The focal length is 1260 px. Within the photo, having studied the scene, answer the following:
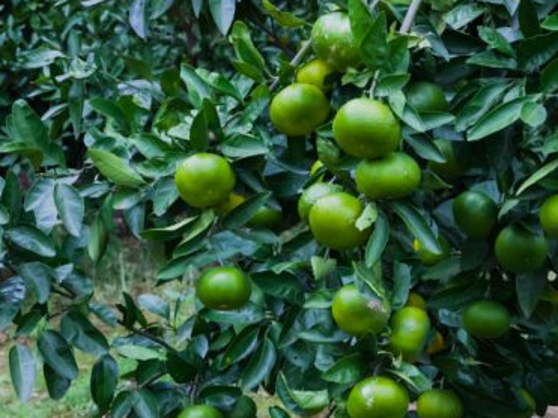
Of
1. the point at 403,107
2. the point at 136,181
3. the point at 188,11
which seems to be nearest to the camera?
the point at 403,107

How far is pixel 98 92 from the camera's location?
85.1 inches

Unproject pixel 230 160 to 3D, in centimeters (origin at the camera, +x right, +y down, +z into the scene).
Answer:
(-6, -6, 168)

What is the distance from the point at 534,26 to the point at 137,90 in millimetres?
871

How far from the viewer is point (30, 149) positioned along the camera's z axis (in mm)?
1879

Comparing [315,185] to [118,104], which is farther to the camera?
[118,104]

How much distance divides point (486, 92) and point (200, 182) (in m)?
0.38

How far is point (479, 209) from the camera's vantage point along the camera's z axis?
1.56m

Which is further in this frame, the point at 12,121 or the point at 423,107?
the point at 12,121

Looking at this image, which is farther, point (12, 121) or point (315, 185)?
point (12, 121)

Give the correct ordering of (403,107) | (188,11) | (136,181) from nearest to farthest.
1. (403,107)
2. (136,181)
3. (188,11)

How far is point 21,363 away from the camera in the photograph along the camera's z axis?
189 centimetres

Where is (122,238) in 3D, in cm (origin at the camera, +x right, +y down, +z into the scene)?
(-89, 17, 733)

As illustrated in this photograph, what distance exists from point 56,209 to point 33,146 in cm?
12

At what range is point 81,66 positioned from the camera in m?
2.06

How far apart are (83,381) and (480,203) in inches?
153

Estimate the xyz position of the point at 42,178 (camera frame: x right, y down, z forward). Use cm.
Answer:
(-34, -4, 185)

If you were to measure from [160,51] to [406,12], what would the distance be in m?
4.59

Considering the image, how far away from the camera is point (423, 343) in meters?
1.54

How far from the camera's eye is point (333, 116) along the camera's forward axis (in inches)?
63.4

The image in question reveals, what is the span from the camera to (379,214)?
1455 millimetres

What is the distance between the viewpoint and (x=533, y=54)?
1525 millimetres

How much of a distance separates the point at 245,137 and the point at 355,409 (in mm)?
407
